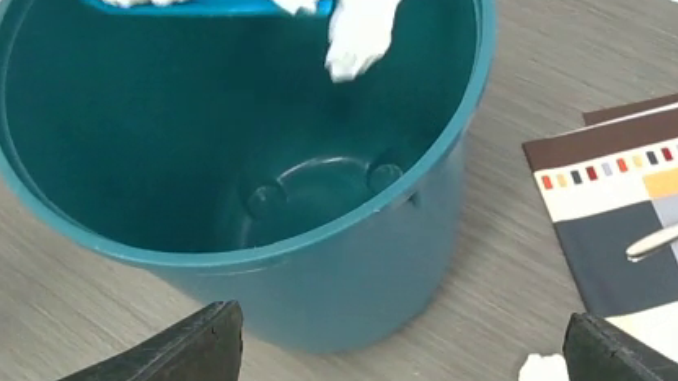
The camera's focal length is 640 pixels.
(1) If I'm looking through this camera, how far away is the bucket at pixel [362, 258]?
Solution: Roughly 30.6cm
(2) Is the target, the bucket at pixel [362, 258], left or right of where the fingers are?
Solution: Left
